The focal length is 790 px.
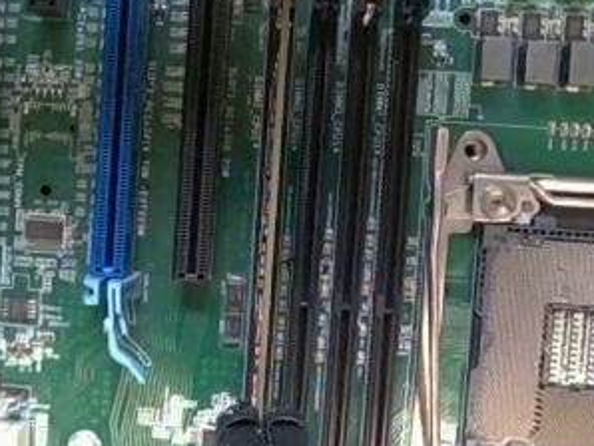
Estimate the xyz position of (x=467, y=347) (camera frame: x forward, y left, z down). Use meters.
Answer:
(0.201, -0.041, 0.031)

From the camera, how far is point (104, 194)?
0.622 feet

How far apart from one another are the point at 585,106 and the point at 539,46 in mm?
20

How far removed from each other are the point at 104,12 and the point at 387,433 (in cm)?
12.8

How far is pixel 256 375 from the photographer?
19.8cm

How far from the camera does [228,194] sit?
0.649 feet

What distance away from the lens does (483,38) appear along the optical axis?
19.4cm

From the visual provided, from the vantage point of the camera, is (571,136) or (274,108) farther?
(571,136)

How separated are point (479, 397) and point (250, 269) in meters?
0.065

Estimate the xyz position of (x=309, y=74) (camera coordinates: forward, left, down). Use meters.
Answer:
(0.195, -0.003, -0.037)

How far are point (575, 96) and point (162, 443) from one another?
13.5 cm

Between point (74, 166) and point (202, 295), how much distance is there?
47 millimetres

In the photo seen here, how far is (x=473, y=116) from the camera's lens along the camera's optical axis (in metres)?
0.200

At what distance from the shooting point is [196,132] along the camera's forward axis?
0.631ft

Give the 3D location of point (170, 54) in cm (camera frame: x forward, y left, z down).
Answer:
(19.6, 3.2, -4.3)

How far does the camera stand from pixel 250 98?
19.8 centimetres

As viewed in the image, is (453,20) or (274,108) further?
(453,20)

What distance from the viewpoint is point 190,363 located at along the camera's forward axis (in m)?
0.199

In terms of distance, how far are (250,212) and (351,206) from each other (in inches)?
0.99

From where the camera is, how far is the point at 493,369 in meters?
0.201
